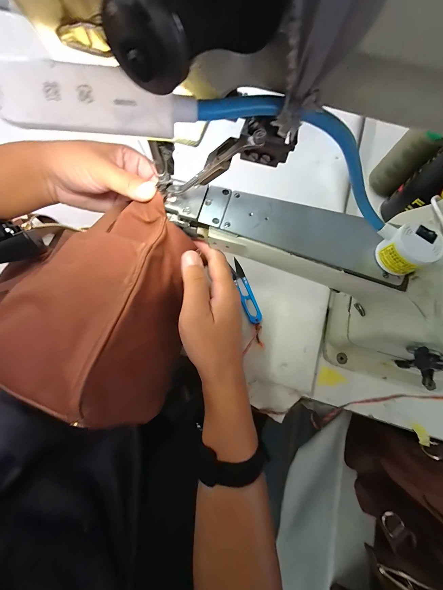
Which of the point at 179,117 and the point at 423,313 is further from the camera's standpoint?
the point at 423,313

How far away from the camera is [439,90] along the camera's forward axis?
0.086m

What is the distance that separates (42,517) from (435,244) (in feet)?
1.732

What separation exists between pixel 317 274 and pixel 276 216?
0.068 m

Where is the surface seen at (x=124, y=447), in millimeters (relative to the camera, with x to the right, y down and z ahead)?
(-162, 255, 398)

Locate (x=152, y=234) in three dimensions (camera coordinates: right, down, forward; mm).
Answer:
(-64, -56, 221)

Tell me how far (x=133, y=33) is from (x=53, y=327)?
17.6cm

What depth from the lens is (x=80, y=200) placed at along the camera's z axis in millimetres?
265

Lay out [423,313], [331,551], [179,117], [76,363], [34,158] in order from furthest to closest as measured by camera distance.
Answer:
[331,551]
[34,158]
[423,313]
[76,363]
[179,117]

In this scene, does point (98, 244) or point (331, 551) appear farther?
point (331, 551)

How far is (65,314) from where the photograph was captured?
0.586 ft

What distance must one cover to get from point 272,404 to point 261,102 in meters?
0.333

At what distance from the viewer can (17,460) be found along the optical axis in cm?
35.9

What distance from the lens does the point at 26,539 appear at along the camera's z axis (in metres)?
0.283

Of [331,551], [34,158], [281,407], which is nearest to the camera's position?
[34,158]

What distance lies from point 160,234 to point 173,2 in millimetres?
160

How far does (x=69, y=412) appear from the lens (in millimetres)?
157

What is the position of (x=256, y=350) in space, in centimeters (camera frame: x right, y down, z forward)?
(4.6, 7.4, 31.7)

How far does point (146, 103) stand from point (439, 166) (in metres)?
0.377

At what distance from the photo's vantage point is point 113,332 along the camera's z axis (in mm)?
178

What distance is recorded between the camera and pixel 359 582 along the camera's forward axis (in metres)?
0.418

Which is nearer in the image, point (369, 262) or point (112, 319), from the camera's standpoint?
point (112, 319)

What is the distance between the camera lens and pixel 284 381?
312 millimetres
